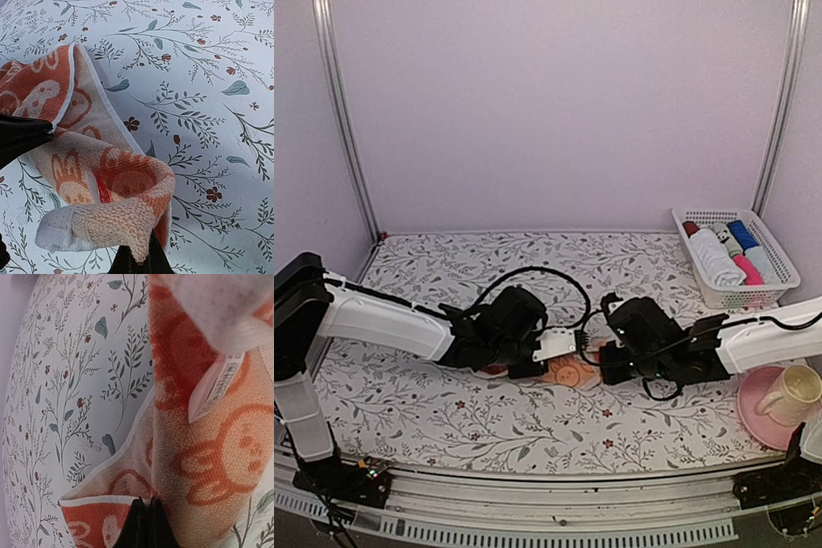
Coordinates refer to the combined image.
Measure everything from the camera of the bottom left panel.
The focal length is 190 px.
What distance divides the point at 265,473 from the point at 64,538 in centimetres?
26.8

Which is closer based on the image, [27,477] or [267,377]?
[267,377]

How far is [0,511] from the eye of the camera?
0.421 m

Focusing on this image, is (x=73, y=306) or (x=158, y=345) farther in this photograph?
(x=73, y=306)

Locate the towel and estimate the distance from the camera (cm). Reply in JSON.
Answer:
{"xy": [216, 445], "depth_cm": 9.2}

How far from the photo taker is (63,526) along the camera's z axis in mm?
230

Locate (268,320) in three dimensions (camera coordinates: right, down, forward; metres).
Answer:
(0.089, -0.062, 0.101)

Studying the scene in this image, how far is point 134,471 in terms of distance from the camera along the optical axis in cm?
14.2

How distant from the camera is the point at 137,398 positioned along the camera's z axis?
0.549 feet

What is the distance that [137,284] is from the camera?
0.593 ft

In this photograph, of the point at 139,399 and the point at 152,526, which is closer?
the point at 152,526

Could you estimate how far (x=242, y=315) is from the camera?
10.2cm

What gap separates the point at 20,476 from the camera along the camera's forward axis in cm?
32.8

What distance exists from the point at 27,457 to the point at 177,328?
0.323 meters

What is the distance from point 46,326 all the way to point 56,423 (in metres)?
0.185

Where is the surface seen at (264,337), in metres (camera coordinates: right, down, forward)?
(0.084, -0.048, 0.102)

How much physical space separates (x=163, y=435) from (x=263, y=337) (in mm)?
92

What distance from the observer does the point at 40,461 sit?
270 millimetres
